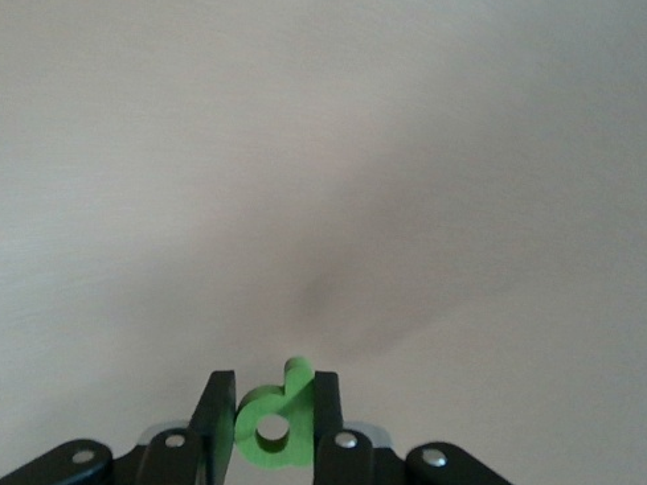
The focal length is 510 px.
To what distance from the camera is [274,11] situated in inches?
6.80

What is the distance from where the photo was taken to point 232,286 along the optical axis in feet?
0.638

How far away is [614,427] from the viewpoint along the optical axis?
0.216 metres

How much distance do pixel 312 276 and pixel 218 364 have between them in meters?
0.051

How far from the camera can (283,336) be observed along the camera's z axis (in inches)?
7.88

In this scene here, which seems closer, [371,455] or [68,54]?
[371,455]

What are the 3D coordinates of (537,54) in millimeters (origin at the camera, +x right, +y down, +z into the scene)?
(76, -66, 181)

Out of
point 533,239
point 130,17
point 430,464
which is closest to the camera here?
point 430,464

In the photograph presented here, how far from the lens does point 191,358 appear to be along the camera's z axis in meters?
0.201

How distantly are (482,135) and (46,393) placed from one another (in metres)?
0.195

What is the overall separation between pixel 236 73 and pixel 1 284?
0.393 ft

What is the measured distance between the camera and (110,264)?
7.50 inches

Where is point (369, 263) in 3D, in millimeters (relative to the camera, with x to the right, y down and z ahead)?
(17, 8, 195)

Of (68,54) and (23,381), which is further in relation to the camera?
(23,381)

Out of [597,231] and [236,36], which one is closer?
[236,36]

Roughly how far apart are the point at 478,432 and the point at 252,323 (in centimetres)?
10.3

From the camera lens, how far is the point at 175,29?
0.566 feet

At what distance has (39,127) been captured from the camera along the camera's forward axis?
6.99 inches

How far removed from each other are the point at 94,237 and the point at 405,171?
4.63 inches

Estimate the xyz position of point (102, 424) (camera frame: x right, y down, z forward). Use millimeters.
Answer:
(-90, 74, 206)

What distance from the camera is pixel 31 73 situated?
0.173m

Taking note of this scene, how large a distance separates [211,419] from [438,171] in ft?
0.380

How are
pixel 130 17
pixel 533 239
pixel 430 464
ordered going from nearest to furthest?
pixel 430 464, pixel 130 17, pixel 533 239
